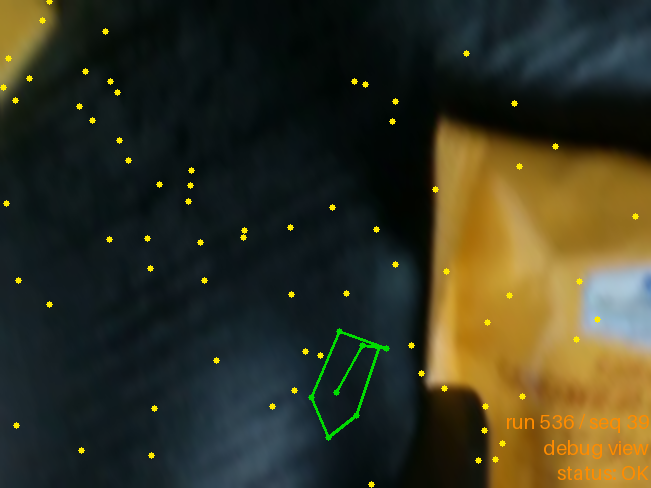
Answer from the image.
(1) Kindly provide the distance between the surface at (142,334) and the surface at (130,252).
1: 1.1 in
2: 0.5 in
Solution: 2
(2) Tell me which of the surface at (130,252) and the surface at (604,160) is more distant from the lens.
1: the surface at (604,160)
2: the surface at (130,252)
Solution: 2
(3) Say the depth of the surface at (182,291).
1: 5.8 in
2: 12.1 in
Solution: 1
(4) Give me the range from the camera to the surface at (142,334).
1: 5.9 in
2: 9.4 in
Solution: 1
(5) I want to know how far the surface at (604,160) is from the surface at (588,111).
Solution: 0.3 in
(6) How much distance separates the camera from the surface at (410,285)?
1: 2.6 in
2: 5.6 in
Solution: 2
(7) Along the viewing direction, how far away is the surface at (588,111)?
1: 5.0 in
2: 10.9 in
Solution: 1
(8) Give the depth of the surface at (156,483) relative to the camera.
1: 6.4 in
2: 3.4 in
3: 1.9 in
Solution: 1
